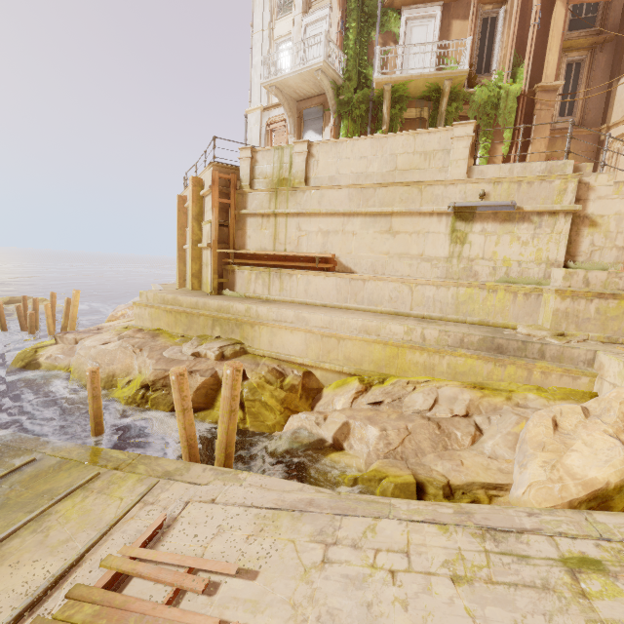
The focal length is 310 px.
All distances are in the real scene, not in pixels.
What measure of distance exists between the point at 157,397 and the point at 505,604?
28.3 ft

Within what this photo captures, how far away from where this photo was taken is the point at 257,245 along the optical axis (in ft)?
40.0

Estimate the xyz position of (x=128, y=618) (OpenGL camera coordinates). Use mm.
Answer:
(-1939, -3234, -3291)

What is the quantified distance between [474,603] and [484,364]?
5.22m

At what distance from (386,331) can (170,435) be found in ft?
22.0

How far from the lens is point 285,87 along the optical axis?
14820mm

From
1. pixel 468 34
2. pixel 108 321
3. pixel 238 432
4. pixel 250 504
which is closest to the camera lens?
pixel 250 504

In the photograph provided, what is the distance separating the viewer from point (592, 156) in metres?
13.9

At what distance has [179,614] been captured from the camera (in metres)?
3.34

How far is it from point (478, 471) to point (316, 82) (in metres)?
16.2

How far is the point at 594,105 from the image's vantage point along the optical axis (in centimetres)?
1380

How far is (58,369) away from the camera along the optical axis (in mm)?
10875

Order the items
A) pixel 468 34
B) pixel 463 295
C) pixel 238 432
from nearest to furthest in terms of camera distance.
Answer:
pixel 238 432 < pixel 463 295 < pixel 468 34

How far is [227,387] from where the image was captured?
6242 mm

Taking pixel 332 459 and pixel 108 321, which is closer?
pixel 332 459

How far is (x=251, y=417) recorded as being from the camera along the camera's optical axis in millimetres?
8625

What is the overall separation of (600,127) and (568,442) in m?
15.4

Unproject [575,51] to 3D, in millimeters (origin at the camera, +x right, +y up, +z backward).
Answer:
(11729, 11599, -13875)

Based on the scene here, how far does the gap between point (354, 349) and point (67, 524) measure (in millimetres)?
6747

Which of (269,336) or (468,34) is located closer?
(269,336)

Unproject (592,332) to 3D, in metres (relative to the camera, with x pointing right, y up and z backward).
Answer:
(6.91, -0.52, -7.69)

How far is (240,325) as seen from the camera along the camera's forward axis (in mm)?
10359

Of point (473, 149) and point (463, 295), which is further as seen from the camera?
point (473, 149)
